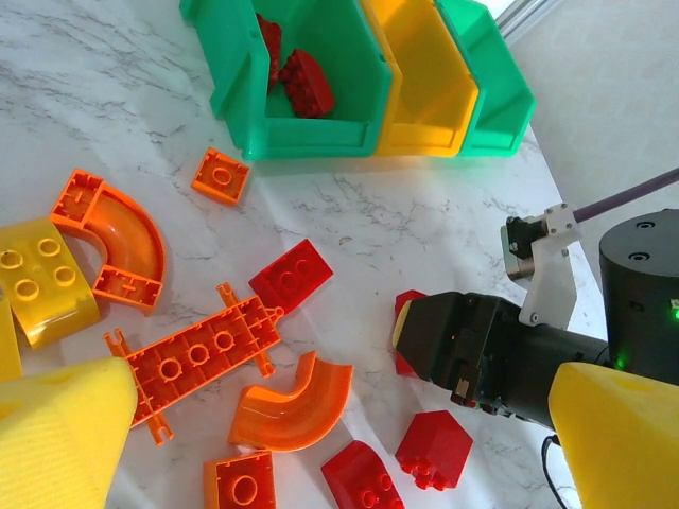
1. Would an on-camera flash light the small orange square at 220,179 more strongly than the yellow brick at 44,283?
no
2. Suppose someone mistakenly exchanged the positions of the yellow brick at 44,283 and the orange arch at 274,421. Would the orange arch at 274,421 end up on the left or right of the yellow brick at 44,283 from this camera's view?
left
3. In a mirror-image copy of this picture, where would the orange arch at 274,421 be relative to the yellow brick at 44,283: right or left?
left
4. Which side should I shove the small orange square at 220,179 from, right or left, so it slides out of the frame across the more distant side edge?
left
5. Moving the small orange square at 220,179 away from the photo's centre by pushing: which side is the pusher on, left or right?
right
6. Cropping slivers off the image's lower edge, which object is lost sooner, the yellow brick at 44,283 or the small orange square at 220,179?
the yellow brick
